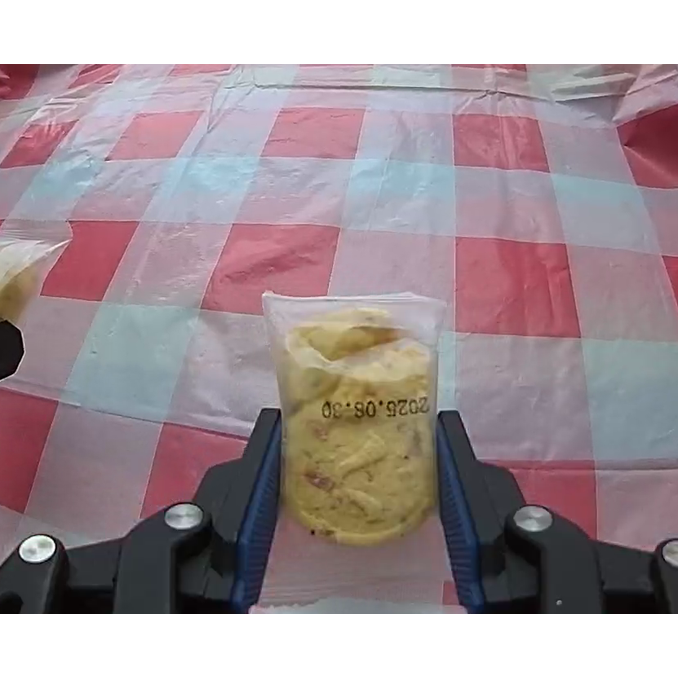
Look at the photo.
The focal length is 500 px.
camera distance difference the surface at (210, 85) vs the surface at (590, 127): 0.055 meters
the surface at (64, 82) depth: 0.372 meters
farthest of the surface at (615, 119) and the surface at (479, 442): the surface at (615, 119)
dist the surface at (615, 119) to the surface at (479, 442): 0.242 meters
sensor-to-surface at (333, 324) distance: 0.127 meters
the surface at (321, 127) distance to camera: 0.290 meters
